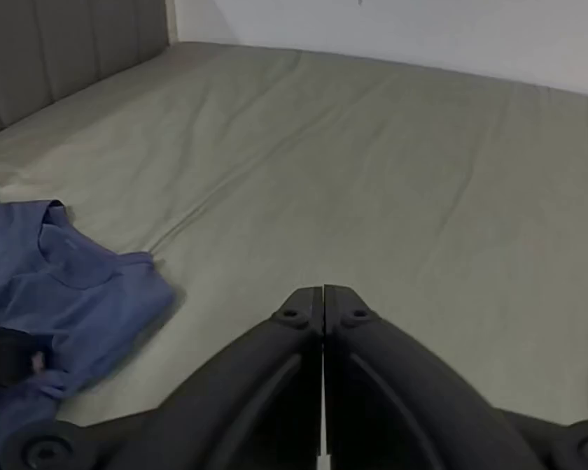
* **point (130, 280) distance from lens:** 16.2 inches
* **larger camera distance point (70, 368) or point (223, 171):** point (223, 171)
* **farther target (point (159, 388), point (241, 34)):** point (241, 34)
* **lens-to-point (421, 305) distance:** 15.1 inches
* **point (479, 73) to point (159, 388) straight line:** 38.1 inches
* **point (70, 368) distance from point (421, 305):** 13.2 inches
